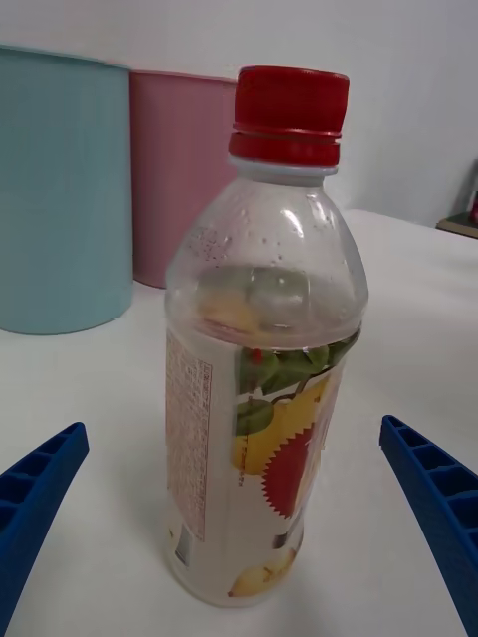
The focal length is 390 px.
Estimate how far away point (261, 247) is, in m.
0.105
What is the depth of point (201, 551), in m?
0.161
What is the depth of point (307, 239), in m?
0.107
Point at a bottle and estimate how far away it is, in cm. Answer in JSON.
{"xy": [263, 313], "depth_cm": 10.7}
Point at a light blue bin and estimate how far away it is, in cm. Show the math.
Location: (65, 175)
Edge pixels: (66, 57), (66, 331)
Span in the image = 331 − 57 = 274 px
True span ≈ 21.9 cm
Depth = focal length × true span ÷ span in the image = 390 × 21.9 ÷ 274 = 31.2 cm
